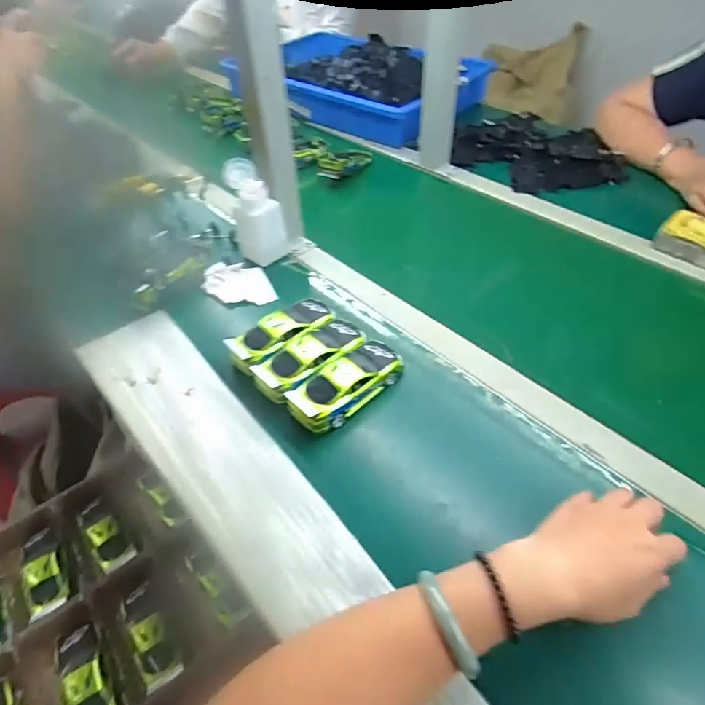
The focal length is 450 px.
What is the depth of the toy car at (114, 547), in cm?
59.0
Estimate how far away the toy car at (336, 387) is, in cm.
47.2
